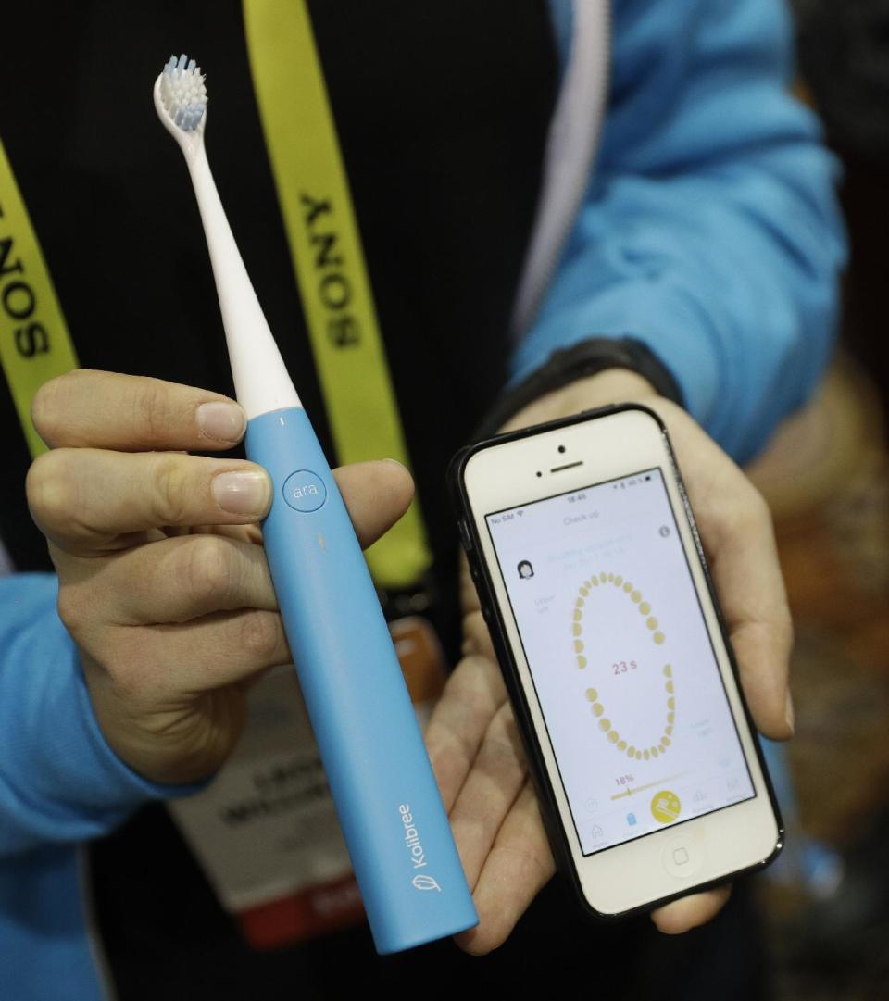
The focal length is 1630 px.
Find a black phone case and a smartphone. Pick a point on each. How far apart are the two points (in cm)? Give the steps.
Black phone case: pixel (511, 668), depth ~ 40.8 cm
Smartphone: pixel (617, 656), depth ~ 41.6 cm
Offset in the image plane ~ 2.7 cm
Depth offset = 41.6 - 40.8 = 0.8 cm
Distance = sqrt(offset in the image plane**2 + depth offset**2) = sqrt(2.7**2 + 0.8**2) = 2.8 cm
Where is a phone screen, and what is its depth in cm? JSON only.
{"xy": [620, 657], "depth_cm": 41.7}
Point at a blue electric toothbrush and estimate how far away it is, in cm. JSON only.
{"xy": [329, 602], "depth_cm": 36.3}
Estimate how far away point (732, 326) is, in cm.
52.0
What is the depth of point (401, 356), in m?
0.449
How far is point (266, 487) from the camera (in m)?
0.357
